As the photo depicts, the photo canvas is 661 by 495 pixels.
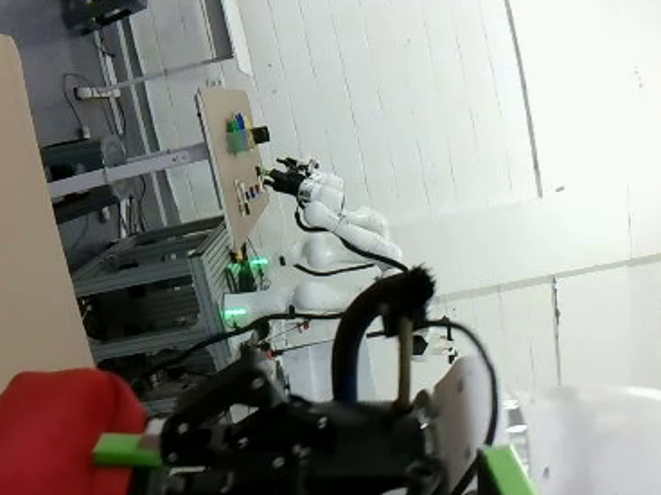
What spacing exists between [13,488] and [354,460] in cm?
16.1

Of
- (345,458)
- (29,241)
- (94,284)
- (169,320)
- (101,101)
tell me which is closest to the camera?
(345,458)

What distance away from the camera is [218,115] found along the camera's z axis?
2.570 m

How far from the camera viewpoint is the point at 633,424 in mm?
332

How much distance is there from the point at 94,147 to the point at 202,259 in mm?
783

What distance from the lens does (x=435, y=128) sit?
4.164 meters

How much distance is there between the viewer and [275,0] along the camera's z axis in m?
4.004

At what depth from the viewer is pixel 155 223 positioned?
13.635 ft

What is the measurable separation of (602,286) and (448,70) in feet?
5.978

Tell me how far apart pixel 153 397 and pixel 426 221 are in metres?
2.315

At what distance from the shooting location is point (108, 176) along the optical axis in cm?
225.0

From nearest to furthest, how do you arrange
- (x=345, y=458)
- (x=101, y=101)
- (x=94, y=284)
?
(x=345, y=458) < (x=94, y=284) < (x=101, y=101)

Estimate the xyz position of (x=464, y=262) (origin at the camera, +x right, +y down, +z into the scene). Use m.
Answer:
(0.908, 0.095, 4.366)

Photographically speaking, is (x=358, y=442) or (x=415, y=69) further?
(x=415, y=69)

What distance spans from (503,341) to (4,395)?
441.7 centimetres

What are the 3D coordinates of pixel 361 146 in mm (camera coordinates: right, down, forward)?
(208, -661, 4215)

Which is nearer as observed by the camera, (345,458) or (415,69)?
(345,458)

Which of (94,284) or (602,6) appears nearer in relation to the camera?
(94,284)

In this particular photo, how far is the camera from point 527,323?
444.2 centimetres

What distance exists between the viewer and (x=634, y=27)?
12.833 feet

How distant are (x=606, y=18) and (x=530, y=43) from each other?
0.574 meters

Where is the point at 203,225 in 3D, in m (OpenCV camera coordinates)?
(-0.641, -0.119, 3.279)

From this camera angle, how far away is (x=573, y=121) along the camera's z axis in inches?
161.44
